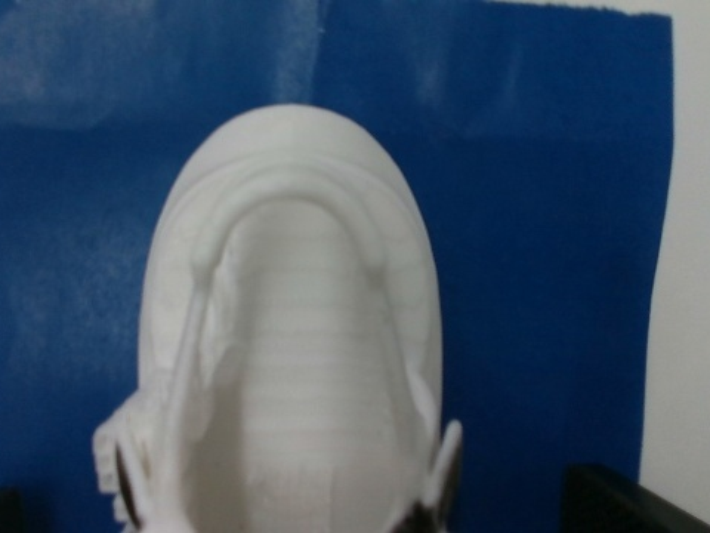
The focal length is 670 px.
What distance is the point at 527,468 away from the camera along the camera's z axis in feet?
0.39

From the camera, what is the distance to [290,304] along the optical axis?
0.356 ft

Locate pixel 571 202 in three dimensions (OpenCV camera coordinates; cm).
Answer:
(3.5, -1.0, 11.1)

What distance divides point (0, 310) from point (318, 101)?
6.4cm

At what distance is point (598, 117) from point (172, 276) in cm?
7.3

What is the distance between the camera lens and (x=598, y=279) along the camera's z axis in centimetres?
11.3

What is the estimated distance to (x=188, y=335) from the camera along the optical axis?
0.357ft

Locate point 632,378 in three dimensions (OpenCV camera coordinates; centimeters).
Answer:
(4.7, 1.9, 11.6)

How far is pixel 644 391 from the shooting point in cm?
11.7

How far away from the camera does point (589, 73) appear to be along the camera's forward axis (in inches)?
4.22

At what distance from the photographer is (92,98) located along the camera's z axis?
106 mm

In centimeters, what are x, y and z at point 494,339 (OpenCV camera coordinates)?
(2.4, 1.2, 11.5)

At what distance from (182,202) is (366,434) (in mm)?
49

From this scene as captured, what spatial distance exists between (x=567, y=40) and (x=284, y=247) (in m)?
0.06

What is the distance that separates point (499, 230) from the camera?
0.368ft

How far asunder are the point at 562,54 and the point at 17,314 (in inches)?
3.87

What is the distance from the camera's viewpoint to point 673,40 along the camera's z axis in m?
0.11
